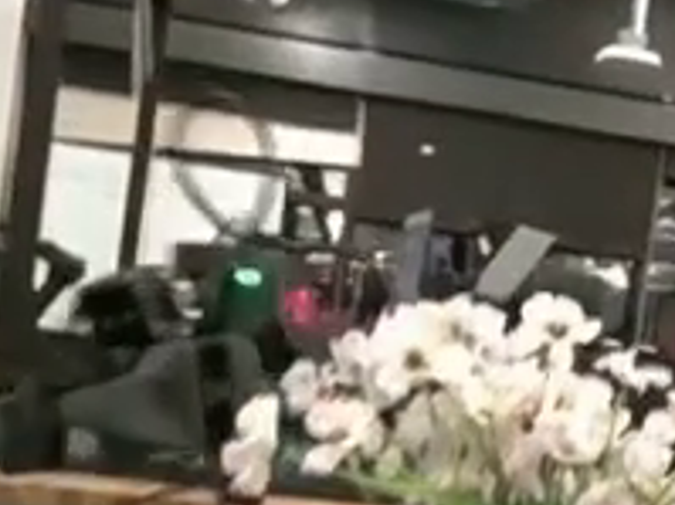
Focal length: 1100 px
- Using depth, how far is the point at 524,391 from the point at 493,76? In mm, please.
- Roughly 4748 mm in a straight line.
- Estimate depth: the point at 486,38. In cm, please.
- Somewhere near 507.6 cm.
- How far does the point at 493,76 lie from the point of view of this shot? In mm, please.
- Roughly 5058 mm from the viewpoint.
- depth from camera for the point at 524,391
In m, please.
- Approximately 0.433 m.
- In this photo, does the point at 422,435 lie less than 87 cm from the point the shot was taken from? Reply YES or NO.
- YES.
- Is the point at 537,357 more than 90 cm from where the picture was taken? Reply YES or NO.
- NO.
